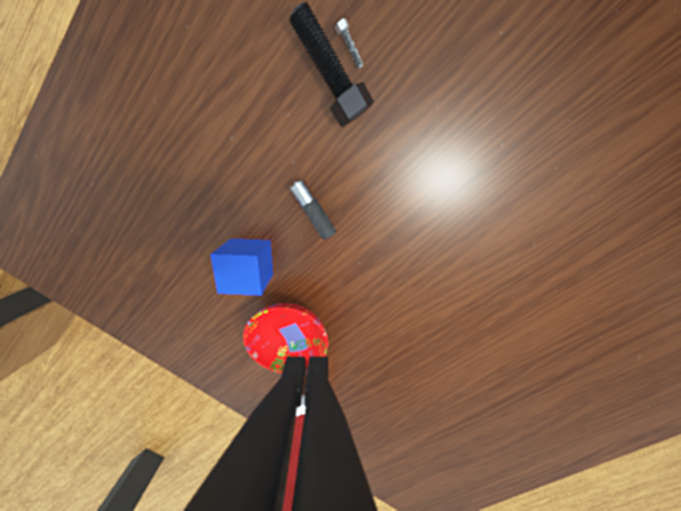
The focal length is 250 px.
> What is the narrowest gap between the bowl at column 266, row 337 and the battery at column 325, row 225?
roughly 85 millimetres
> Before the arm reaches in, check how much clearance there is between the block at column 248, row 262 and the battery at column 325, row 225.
roughly 56 millimetres
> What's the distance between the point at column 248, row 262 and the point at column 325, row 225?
roughly 88 millimetres
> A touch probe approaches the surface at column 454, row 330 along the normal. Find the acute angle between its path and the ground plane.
roughly 90 degrees
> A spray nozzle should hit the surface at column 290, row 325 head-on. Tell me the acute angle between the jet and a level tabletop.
roughly 90 degrees
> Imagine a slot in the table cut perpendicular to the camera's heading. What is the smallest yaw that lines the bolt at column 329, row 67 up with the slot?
roughly 56 degrees
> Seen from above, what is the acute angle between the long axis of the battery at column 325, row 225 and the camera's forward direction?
roughly 33 degrees
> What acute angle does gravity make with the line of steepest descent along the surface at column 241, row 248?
roughly 0 degrees
